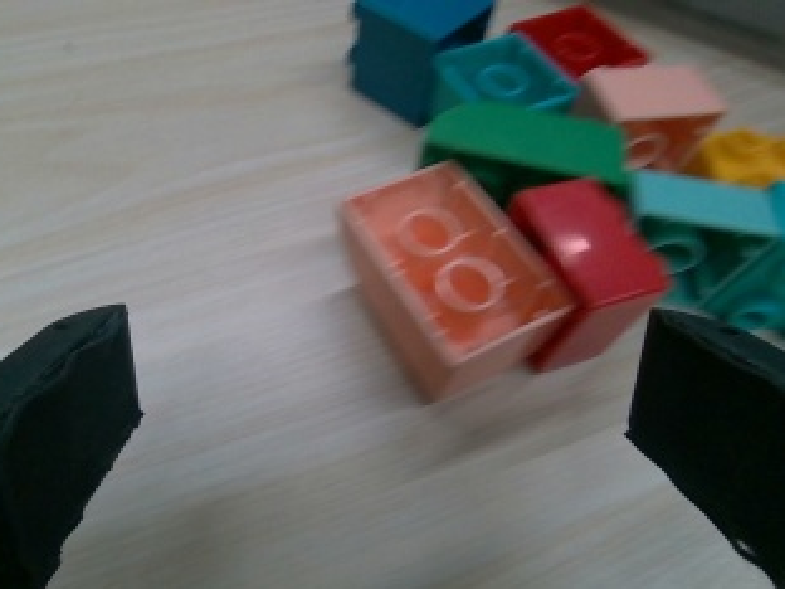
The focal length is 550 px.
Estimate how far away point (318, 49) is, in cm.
19.8
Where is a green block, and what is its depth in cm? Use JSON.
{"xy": [522, 147], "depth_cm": 13.2}
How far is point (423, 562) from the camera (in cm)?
11.1
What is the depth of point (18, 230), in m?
0.150
